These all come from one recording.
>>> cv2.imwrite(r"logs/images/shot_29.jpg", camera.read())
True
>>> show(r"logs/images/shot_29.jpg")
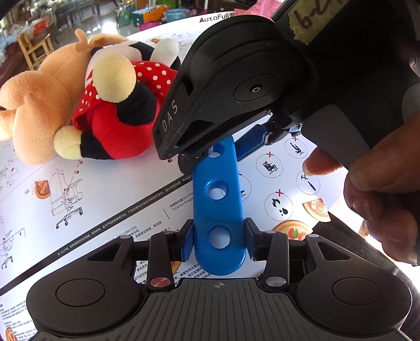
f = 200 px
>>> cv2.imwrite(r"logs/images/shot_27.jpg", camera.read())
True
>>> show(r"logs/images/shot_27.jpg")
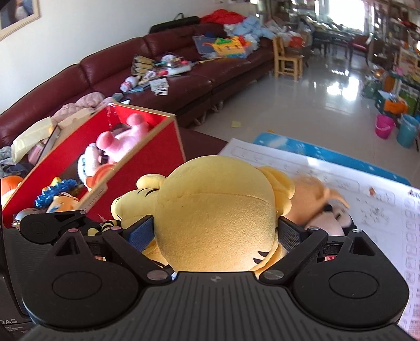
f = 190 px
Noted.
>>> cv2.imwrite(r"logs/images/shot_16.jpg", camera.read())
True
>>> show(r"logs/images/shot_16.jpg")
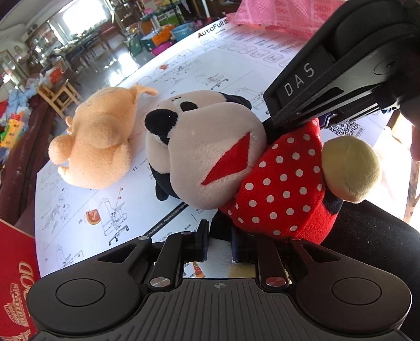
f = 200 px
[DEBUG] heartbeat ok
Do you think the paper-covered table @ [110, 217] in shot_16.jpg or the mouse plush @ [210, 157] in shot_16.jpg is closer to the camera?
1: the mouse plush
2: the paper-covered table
1
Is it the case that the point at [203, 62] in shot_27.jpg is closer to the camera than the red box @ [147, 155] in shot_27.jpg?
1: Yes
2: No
2
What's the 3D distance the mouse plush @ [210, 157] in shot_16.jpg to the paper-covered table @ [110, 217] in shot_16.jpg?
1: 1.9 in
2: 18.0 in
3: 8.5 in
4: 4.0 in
3
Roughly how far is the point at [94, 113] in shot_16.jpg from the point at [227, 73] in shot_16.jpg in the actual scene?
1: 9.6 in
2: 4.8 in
1
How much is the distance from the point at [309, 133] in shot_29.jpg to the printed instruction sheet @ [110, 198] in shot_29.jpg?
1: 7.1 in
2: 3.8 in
1
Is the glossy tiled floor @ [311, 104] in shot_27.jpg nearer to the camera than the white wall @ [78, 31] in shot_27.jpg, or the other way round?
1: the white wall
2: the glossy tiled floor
1
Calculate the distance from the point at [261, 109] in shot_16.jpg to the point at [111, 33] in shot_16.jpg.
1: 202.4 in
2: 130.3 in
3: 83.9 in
1
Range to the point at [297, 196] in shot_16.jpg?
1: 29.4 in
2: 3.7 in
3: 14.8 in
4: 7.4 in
2
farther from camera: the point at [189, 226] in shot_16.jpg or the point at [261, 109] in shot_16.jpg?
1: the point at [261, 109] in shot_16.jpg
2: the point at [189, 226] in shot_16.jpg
1
